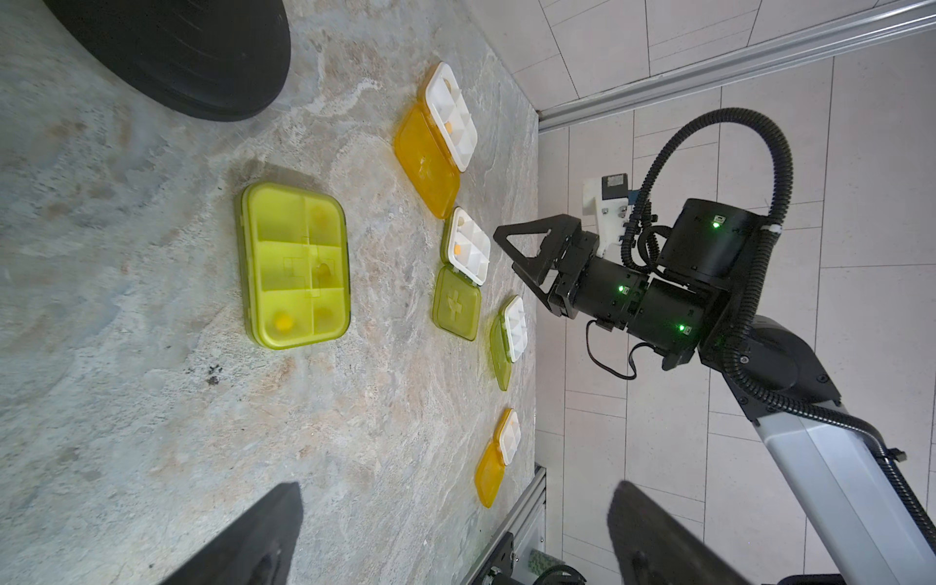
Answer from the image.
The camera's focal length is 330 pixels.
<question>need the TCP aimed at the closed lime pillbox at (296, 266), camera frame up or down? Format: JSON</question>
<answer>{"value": "up"}</answer>
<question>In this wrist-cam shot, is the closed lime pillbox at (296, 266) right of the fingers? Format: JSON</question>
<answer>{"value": false}</answer>
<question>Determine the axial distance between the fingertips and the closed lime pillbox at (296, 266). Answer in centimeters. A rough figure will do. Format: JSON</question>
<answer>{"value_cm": 13}</answer>
